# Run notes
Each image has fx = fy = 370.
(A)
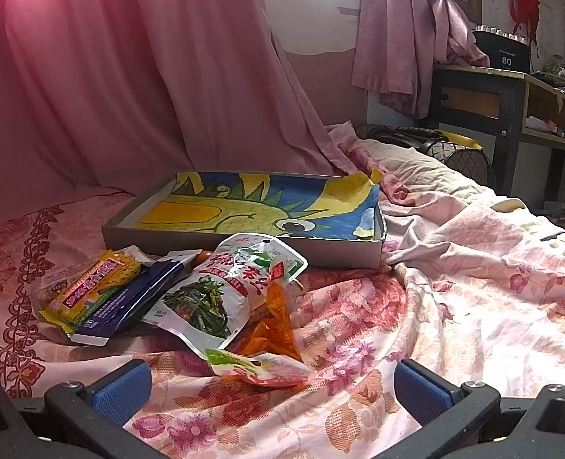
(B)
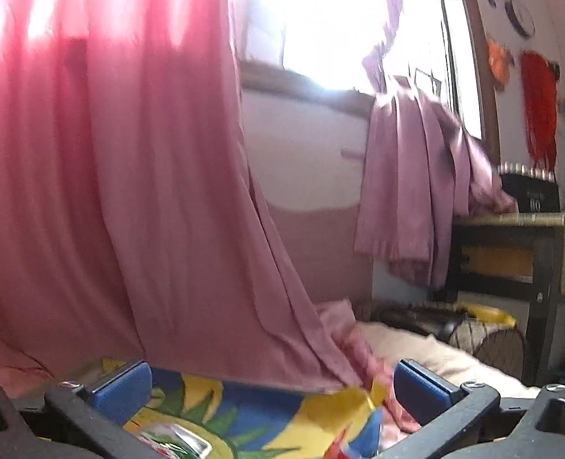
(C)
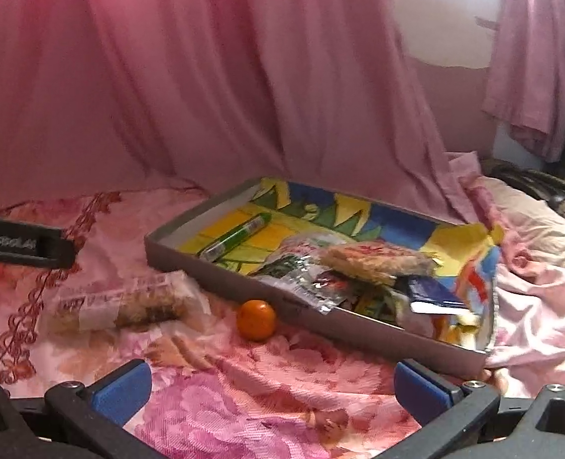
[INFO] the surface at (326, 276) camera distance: 34.2 cm
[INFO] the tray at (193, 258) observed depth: 35.1 cm
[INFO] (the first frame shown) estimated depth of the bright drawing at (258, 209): 58.1 cm
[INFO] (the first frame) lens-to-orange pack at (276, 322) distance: 29.6 cm
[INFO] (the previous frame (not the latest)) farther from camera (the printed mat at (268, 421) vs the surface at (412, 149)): the surface at (412, 149)
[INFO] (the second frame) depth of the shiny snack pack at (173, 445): 29.2 cm
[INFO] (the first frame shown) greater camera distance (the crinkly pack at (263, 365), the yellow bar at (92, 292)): the yellow bar
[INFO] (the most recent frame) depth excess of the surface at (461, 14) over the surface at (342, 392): 43.0 cm
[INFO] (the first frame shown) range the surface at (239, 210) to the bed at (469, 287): 34.7 cm
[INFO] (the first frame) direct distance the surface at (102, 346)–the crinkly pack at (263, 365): 14.7 cm
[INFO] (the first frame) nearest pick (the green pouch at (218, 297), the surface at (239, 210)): the green pouch at (218, 297)
